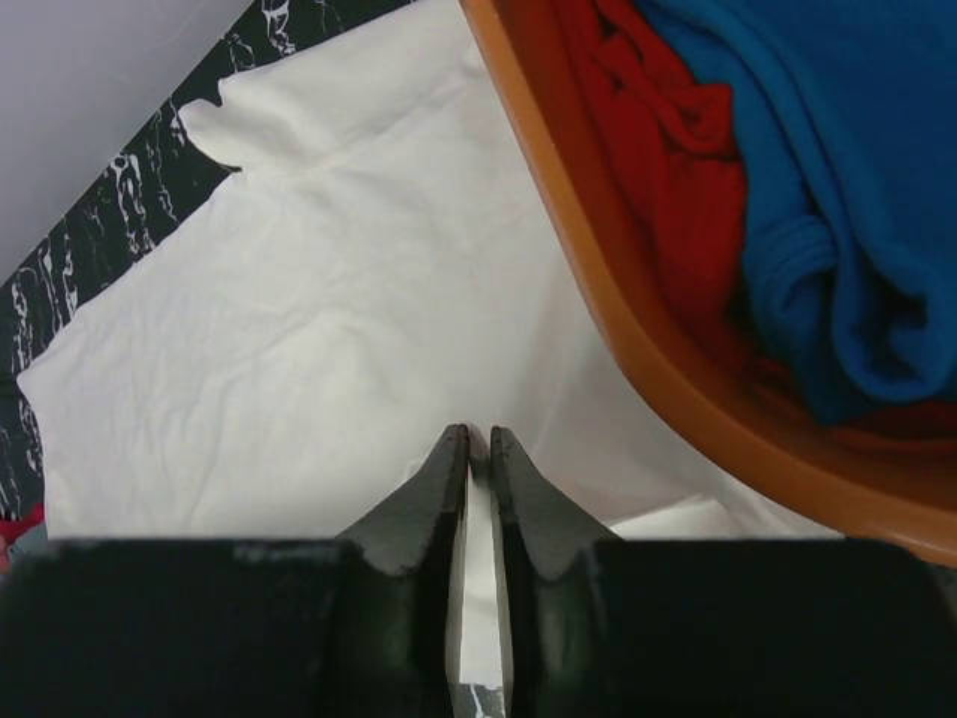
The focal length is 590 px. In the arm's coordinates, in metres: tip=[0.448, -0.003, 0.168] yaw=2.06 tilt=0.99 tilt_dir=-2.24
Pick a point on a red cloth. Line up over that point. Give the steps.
Red cloth: pixel (658, 136)
Going straight down, the gripper lands at: (649, 406)
Error right in the picture: about 0.045 m
Error up in the picture: about 0.071 m
Picture right, in the arm's axes = (cos(yaw), sin(yaw)) = (cos(2.06), sin(2.06)) = (-0.470, 0.883)
Picture up, in the arm's axes = (-sin(yaw), cos(yaw)) = (-0.883, -0.470)
Move = error right * picture right + error up * picture up = 0.045 * (-0.470, 0.883) + 0.071 * (-0.883, -0.470) = (-0.084, 0.006) m
New position = tip + move = (0.448, -0.003) + (-0.084, 0.006) = (0.364, 0.003) m
Length of the move = sqrt((-0.084)^2 + 0.006^2) = 0.084 m
Lined up to begin with (within 0.02 m)? 0.084 >= 0.02, so no
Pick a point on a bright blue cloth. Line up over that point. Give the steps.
Bright blue cloth: pixel (838, 180)
Going straight down, the gripper lands at: (649, 406)
Error right in the picture: about 0.080 m
Error up in the picture: about 0.054 m
Picture right, in the arm's axes = (cos(yaw), sin(yaw)) = (cos(2.06), sin(2.06)) = (-0.470, 0.883)
Picture up, in the arm's axes = (-sin(yaw), cos(yaw)) = (-0.883, -0.470)
Move = error right * picture right + error up * picture up = 0.080 * (-0.470, 0.883) + 0.054 * (-0.883, -0.470) = (-0.085, 0.045) m
New position = tip + move = (0.448, -0.003) + (-0.085, 0.045) = (0.363, 0.042) m
Length of the move = sqrt((-0.085)^2 + 0.045^2) = 0.096 m
Lined up to begin with (within 0.02 m)? 0.096 >= 0.02, so no
